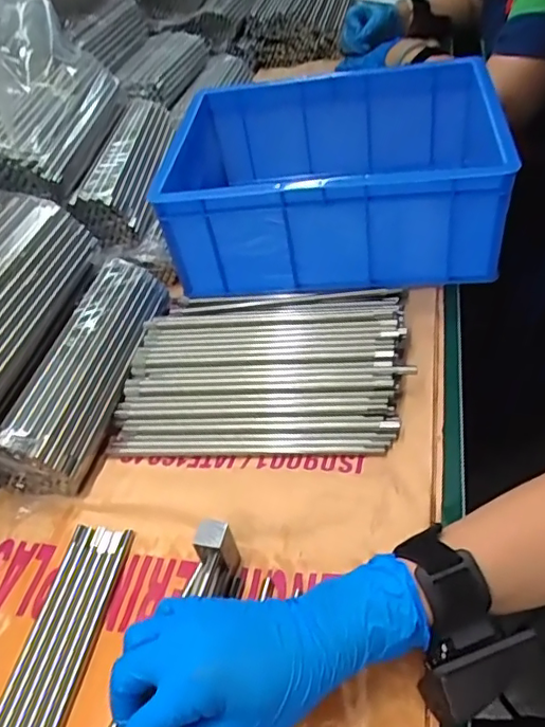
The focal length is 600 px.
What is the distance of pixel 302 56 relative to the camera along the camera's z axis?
118.4cm

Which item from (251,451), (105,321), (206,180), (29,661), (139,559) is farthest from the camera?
(206,180)

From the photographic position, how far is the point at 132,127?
0.71 meters

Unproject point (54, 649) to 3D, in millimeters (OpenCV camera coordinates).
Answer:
(-146, 191, 403)

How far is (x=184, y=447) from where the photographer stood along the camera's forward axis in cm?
51.1

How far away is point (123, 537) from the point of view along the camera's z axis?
1.488 feet

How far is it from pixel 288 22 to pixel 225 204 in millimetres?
774

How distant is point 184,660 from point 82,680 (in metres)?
0.12

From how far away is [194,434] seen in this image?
1.689ft

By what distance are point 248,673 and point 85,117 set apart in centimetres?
59.7

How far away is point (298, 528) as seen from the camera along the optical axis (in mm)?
436

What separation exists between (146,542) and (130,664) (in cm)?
13.2

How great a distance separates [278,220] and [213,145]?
249 millimetres

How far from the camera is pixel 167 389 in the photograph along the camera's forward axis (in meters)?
0.54

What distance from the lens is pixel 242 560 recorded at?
0.43 meters

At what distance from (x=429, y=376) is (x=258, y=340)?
156 mm

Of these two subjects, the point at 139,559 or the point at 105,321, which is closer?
the point at 139,559

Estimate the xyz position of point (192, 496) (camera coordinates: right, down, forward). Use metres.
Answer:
(-0.063, 0.104, 0.471)

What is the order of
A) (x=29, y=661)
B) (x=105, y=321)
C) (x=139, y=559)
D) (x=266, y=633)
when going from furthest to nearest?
(x=105, y=321), (x=139, y=559), (x=29, y=661), (x=266, y=633)

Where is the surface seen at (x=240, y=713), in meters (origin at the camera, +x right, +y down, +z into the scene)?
(-0.016, 0.176, 0.302)

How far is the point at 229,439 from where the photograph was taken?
504mm

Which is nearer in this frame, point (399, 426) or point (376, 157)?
point (399, 426)
